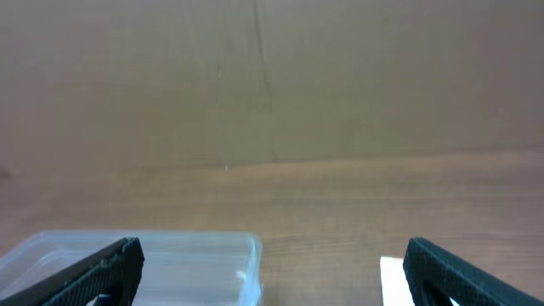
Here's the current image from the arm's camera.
Query: In three-dimensional space, how far apart are the spot at (172, 25) and the spot at (471, 105) in inches?
Result: 24.9
Query: Estimate how far from the lens the spot at (330, 287) is. Use inches.
Result: 13.6
Query: How far is the spot at (330, 287) to the spot at (137, 48) in inches?
Result: 23.4
Query: The spot at (91, 156) or the spot at (16, 240), which one's closer?
Result: spot at (16, 240)
Query: Would the spot at (471, 105) be more than 40 inches from the camera in this shot? Write 1 for yes and 0 for no.
Result: 0
Query: Find the depth of the spot at (172, 25). Use inches.
Result: 22.3
Query: What's the camera's distance to the spot at (137, 48) in inches?
Result: 23.5
